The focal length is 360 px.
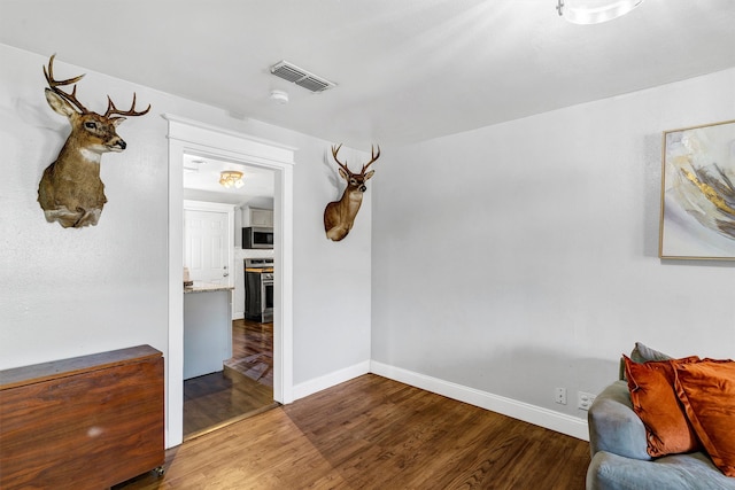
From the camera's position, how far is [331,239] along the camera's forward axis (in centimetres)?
363

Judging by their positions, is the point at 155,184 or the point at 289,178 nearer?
the point at 155,184

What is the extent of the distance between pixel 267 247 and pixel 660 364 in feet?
21.1

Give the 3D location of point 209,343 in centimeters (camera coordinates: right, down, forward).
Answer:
(-174, 109, 395)

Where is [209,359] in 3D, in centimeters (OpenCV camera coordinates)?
(-174, 127, 394)

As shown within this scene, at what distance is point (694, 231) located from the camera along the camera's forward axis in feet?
7.20

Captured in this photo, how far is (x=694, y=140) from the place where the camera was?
2.20 m

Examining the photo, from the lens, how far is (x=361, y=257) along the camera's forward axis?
3965mm

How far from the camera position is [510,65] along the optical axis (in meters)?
2.10

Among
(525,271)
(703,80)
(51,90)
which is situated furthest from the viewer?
(525,271)

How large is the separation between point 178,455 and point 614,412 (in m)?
2.60

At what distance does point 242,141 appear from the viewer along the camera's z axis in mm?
2920

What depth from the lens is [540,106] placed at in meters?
2.69

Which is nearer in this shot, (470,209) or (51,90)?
(51,90)

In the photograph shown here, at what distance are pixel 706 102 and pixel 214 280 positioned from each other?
675cm

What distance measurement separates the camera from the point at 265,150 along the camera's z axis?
10.1 feet

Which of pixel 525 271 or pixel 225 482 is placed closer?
pixel 225 482

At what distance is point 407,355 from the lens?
371 centimetres

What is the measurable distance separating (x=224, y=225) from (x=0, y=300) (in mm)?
5031

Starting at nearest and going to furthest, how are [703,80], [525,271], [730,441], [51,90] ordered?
[730,441] < [51,90] < [703,80] < [525,271]

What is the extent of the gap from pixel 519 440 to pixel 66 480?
9.09 feet

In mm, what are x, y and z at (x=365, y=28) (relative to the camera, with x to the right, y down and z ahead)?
(-8, -1060, 1747)

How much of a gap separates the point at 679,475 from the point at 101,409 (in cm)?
266
